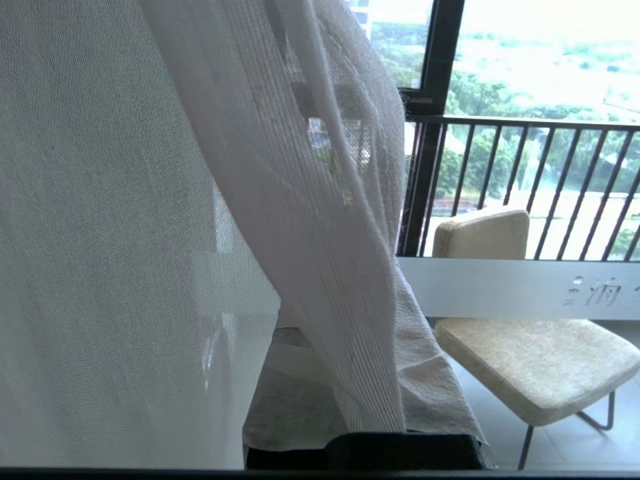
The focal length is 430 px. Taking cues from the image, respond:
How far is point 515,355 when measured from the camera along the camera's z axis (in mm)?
1572

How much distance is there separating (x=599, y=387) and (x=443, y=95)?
50.81 inches

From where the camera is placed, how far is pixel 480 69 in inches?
74.92

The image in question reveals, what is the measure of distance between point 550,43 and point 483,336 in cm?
127.4

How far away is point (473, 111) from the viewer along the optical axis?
1.990 meters

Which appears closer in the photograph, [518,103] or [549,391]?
[549,391]

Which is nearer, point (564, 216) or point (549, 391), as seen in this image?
point (549, 391)

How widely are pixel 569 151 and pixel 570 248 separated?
1.694ft

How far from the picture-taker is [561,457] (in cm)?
165.5

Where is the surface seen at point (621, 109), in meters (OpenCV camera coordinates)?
(1.388, -0.604, 2.039)

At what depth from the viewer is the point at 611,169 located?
2.095 m

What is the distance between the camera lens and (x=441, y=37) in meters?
1.824

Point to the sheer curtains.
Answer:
(287, 199)

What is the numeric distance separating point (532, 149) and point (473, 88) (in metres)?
0.404

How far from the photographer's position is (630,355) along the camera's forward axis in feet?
5.225

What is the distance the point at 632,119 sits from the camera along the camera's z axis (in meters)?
2.062

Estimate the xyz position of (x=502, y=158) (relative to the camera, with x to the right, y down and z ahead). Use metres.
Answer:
(0.846, -0.376, 2.044)

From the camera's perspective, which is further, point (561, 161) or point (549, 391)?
point (561, 161)
